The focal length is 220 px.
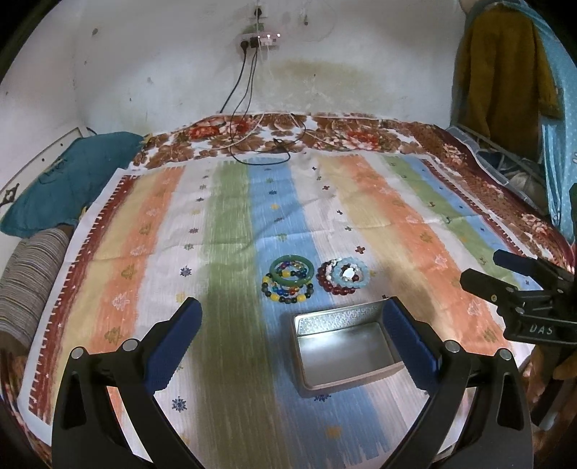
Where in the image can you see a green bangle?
[290,270]

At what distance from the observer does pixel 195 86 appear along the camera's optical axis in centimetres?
72.9

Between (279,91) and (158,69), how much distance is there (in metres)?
0.57

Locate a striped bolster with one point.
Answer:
[29, 285]

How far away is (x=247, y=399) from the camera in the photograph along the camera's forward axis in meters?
0.21

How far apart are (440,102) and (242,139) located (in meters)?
1.14

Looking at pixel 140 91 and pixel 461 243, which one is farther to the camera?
pixel 140 91

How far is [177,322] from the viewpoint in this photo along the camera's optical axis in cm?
8.5

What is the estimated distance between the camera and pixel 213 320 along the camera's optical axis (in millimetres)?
296

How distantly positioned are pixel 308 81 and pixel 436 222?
0.79 metres

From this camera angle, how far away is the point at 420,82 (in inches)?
32.48

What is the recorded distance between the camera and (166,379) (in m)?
0.07

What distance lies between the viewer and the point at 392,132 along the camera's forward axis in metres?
0.89

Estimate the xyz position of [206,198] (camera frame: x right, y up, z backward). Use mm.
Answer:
(-217, 100, -523)

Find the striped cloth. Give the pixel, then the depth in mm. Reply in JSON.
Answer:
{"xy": [231, 224], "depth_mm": 460}

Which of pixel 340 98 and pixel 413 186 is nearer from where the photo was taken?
pixel 413 186

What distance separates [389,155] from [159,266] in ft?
2.82

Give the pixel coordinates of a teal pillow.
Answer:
(69, 177)

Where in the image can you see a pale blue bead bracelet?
[349, 271]

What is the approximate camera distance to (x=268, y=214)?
19.11 inches

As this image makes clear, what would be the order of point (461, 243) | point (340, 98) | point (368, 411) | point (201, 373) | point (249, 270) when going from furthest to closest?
point (340, 98) → point (461, 243) → point (249, 270) → point (201, 373) → point (368, 411)

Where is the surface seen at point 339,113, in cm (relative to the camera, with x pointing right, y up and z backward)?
(22.5, 60.2, -93.1)
